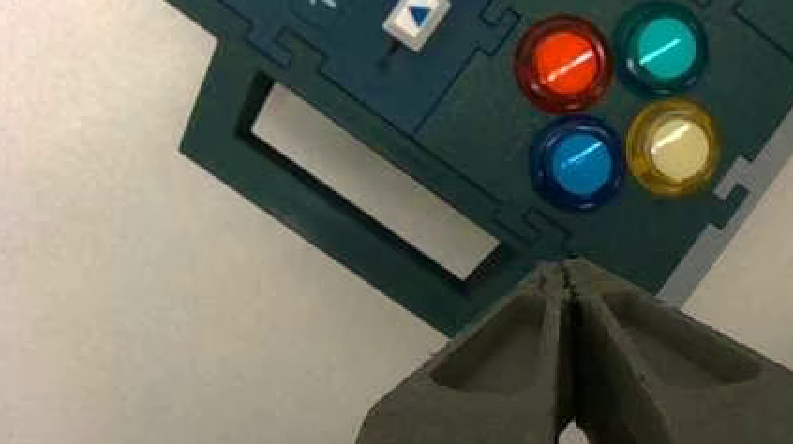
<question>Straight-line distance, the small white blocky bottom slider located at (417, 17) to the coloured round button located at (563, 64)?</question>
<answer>4.9 centimeters.</answer>
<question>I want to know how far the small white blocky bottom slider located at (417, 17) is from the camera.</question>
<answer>26.0 centimeters.</answer>
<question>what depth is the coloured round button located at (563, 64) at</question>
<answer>26.3 centimeters.</answer>
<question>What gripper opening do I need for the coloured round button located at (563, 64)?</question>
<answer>3.2 centimeters.</answer>
